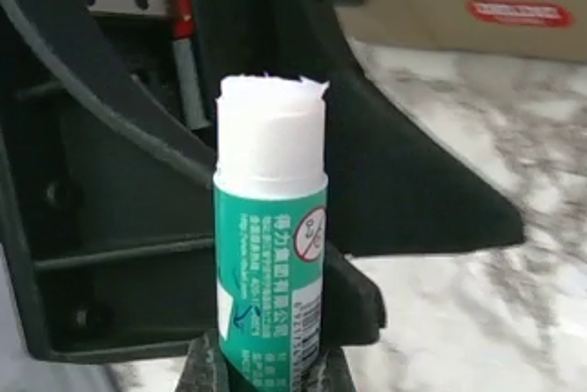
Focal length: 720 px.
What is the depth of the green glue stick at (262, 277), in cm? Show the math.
Physical size ≈ 1.8 cm
Endpoints: (217, 277), (321, 277)
Size in pixels = 321 − 217 = 104 px
Depth = focal length × physical size / size in pixels = 720 × 1.8 / 104 = 12.5 cm
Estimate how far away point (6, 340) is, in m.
0.76
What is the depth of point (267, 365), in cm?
13.1
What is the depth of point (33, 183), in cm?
16.8
